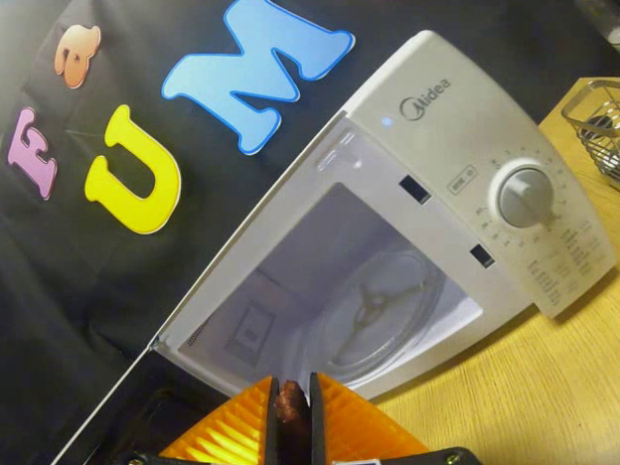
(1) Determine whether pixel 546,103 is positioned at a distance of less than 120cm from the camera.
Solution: Yes
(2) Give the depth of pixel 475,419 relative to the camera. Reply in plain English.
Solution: Roughly 20.1cm.
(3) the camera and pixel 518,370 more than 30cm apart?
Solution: No
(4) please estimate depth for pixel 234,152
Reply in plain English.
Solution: Its depth is about 66.0cm.
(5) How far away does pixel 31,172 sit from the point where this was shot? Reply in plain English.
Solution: 79.9cm or so.
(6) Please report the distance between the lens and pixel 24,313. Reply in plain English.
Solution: It's about 75.1cm away.
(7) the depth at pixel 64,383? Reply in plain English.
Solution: 69.1cm.
